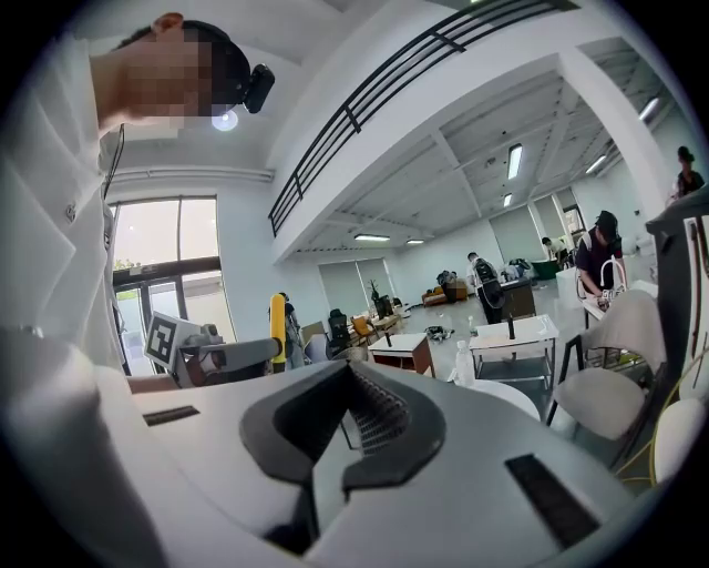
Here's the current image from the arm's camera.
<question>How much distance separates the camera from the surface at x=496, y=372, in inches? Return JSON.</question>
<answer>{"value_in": 43.5}</answer>
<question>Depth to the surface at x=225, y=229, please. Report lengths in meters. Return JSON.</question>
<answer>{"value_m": 3.313}</answer>
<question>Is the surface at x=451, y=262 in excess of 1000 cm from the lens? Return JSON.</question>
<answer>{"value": false}</answer>
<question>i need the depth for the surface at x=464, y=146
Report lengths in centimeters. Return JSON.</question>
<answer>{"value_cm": 170.9}</answer>
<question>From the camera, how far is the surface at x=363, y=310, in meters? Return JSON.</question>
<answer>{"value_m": 5.457}</answer>
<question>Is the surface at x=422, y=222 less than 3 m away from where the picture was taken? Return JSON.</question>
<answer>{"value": false}</answer>
